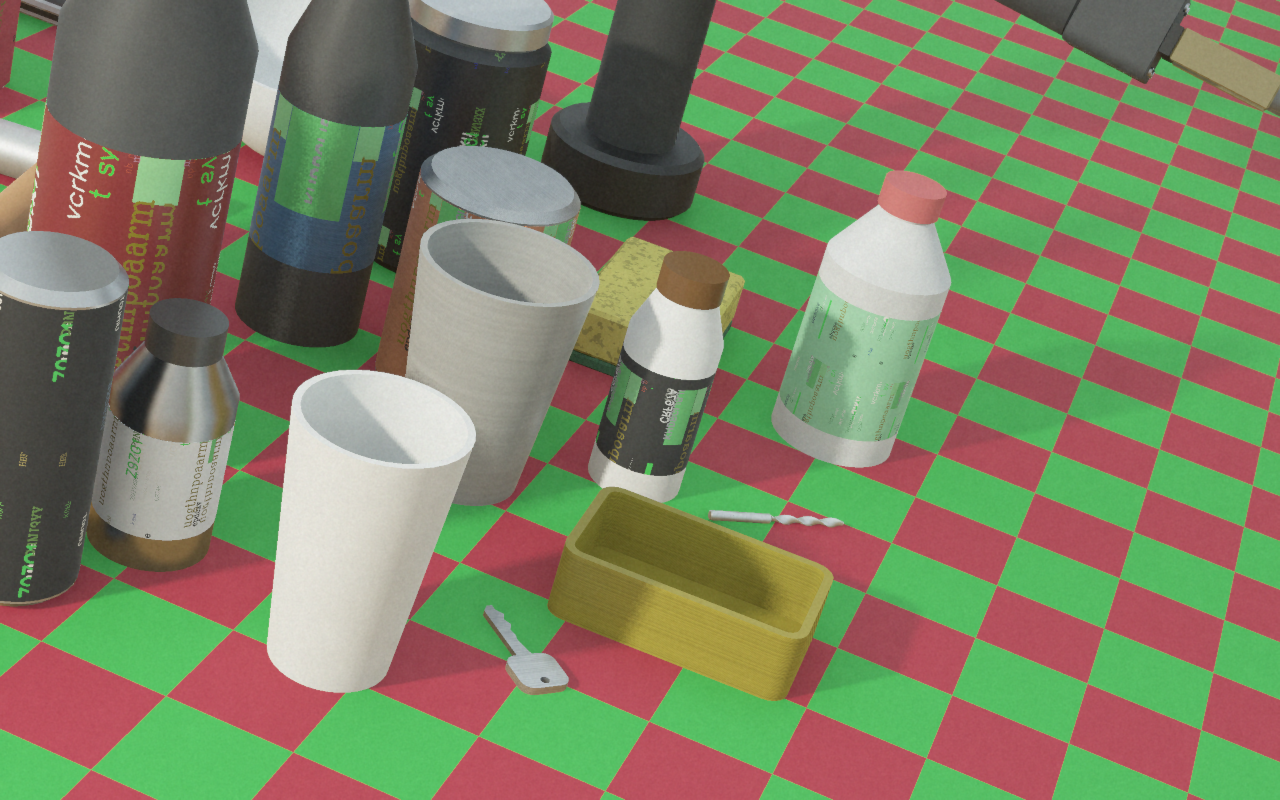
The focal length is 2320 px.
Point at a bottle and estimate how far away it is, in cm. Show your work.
Pixel: (662, 380)
Edge pixels: (618, 361), (710, 388)
Size in the image = √((710 − 618)² + (388 − 361)²) = 96 px
Actual size ≈ 4.3 cm
Distance from the camera = focal length × actual size ÷ size in the image = 2320 × 4.3 ÷ 96 = 103.9 cm
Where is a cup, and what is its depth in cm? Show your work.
Pixel: (359, 521)
Edge pixels: (355, 691), (388, 374)
Size in the image = √((388 − 355)² + (691 − 374)²) = 319 px
Actual size ≈ 11.9 cm
Distance from the camera = focal length × actual size ÷ size in the image = 2320 × 11.9 ÷ 319 = 86.5 cm
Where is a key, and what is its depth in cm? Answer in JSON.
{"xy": [525, 662], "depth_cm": 91.0}
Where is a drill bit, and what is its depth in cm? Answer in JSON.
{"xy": [769, 518], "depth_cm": 105.8}
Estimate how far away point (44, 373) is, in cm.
81.1
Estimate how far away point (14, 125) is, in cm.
115.9
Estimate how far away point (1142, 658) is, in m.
1.043
